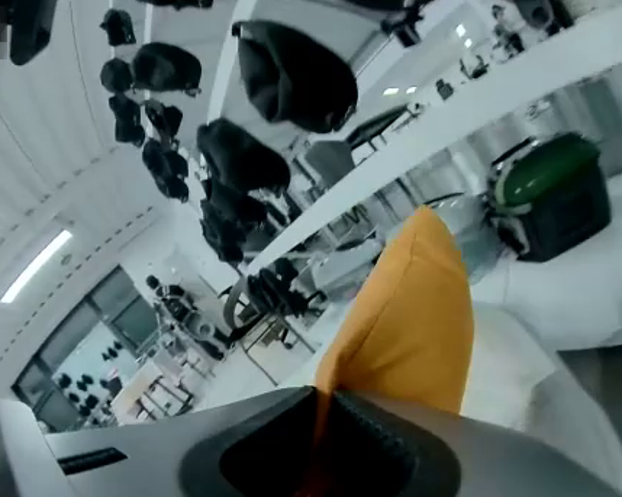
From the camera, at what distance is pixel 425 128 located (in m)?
0.26

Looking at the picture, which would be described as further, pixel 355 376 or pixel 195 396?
pixel 195 396

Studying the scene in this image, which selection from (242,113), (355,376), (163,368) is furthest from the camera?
(163,368)

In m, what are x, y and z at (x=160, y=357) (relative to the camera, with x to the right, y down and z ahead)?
(-1.798, 1.213, 2.114)

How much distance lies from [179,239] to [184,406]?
2665 millimetres

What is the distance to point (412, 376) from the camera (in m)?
0.10

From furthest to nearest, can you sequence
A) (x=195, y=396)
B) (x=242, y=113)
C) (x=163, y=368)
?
(x=195, y=396), (x=163, y=368), (x=242, y=113)

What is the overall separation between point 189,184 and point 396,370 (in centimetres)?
114.8

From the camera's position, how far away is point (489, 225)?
54.9cm

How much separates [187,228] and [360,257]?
367.5 centimetres

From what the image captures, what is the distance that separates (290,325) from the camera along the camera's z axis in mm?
1137

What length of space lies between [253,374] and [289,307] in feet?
3.96

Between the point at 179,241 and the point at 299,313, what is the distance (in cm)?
356.4

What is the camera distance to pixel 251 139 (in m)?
0.46

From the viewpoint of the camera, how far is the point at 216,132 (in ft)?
1.47

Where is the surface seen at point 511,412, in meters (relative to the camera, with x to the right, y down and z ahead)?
(0.239, 0.190, 0.155)

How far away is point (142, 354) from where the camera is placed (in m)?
2.97

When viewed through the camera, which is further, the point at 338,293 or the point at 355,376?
the point at 338,293

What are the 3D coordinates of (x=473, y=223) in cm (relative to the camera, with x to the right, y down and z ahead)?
(45.5, -8.1, 52.8)

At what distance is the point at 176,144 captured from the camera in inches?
26.95

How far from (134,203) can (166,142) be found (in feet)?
11.06

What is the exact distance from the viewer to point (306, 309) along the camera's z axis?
87.3cm

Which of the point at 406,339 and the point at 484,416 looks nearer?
the point at 406,339
